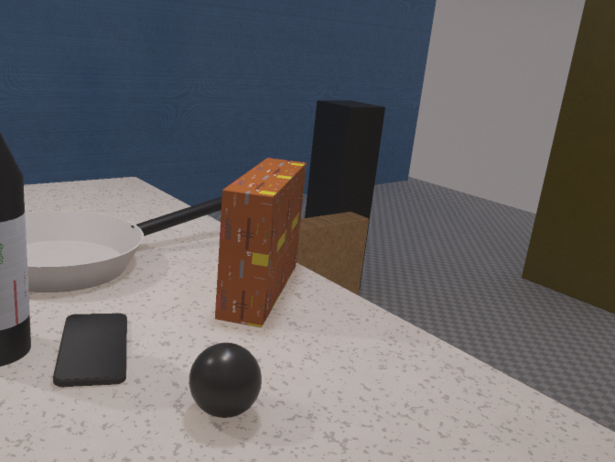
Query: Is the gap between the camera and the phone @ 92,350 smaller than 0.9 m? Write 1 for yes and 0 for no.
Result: 1
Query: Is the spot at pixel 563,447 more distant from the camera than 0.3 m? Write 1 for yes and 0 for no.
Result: 1
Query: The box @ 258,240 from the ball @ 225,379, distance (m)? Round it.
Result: 0.21
